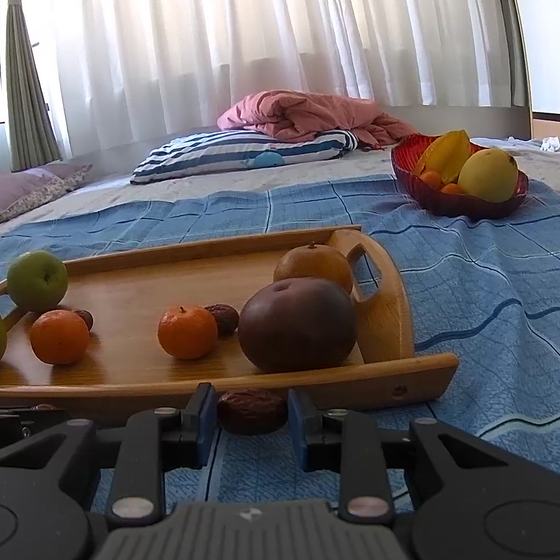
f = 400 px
Query: Quick one: is the small orange fruit at (189,327) under 80 mm wide?
1: Yes 2: No
Result: 1
Query: distance camera the small orange fruit at (189,327)
1: 237 mm 2: 347 mm
Result: 1
Query: Out of the dark fruit at (300,322) and the pink blanket at (288,115), which one is the farther away?
1: the pink blanket 2: the dark fruit
Result: 1
Query: I want to know how far the red bowl at (411,147) is from the camera.
1: 1145 mm 2: 2263 mm 3: 579 mm
Result: 3
